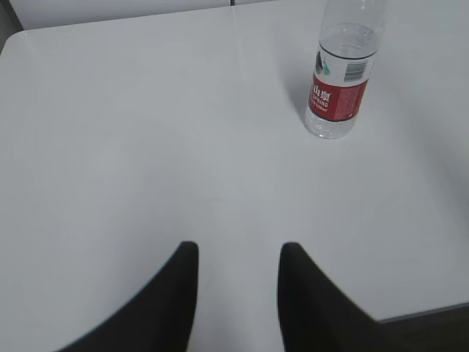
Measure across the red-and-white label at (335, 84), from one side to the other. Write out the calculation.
Actual span ≈ 5.1 cm
Opposite edges: (313, 81), (364, 89)
Span in pixels = √((364 − 313)² + (89 − 81)²) = 52 px
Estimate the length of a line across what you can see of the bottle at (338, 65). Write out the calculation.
Actual span ≈ 5.2 cm
Opposite edges: (315, 61), (370, 71)
Span in pixels = √((370 − 315)² + (71 − 61)²) = 56 px
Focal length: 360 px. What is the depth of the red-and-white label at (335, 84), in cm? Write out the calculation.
Distance = focal length × actual span / span in pixels = 360 × 5.1 / 52 = 35.3 cm
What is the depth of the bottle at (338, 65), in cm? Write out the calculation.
Distance = focal length × actual span / span in pixels = 360 × 5.2 / 56 = 33.4 cm
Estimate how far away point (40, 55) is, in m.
0.524
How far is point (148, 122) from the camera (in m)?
0.419
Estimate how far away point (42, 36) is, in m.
0.561
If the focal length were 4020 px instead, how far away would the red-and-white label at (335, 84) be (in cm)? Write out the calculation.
Distance = focal length × actual span / span in pixels = 4020 × 5.1 / 52 = 394.3 cm
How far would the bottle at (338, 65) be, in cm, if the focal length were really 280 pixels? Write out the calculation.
Distance = focal length × actual span / span in pixels = 280 × 5.2 / 56 = 26.0 cm
